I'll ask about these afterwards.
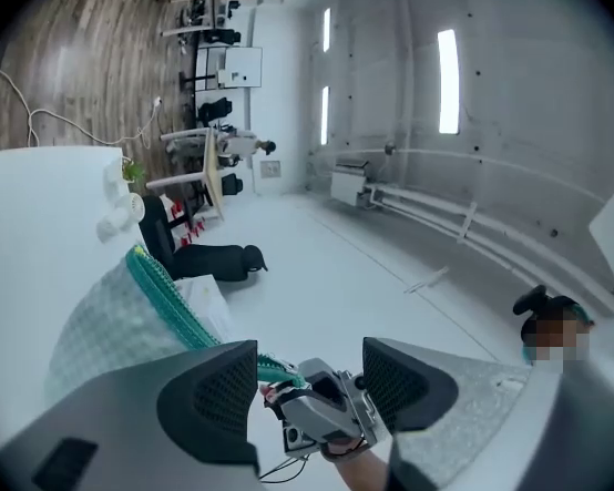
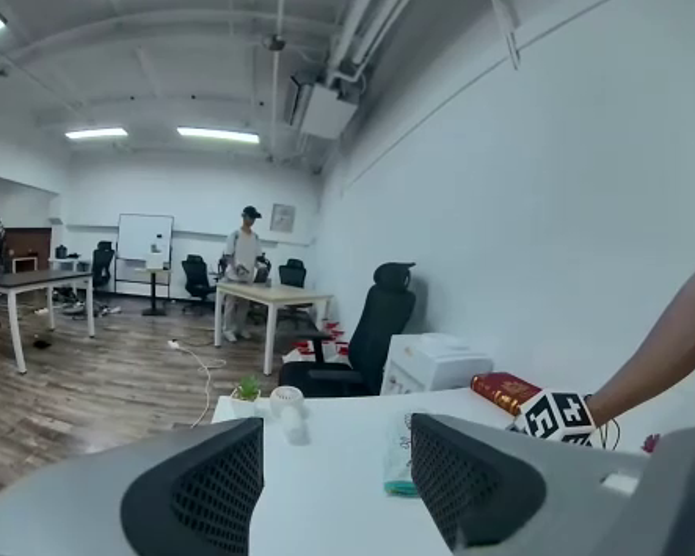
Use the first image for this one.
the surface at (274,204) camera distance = 364 cm
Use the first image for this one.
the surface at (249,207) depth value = 339 cm
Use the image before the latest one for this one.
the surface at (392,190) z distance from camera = 196 cm
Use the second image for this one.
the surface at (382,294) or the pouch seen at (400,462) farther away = the surface at (382,294)
